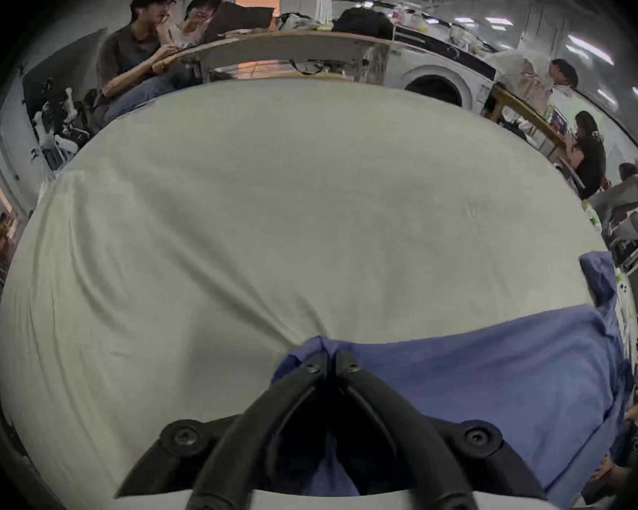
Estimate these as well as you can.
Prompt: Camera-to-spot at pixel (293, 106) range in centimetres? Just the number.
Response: 27.7

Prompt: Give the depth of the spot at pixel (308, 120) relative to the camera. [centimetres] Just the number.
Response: 24.1

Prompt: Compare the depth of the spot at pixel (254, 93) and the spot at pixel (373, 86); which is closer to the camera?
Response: spot at pixel (254, 93)

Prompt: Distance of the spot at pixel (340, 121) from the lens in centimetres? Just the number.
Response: 24.4

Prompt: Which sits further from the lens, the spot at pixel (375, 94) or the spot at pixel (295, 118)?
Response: spot at pixel (375, 94)

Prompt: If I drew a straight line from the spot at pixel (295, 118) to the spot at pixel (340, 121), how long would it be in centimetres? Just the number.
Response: 6.2

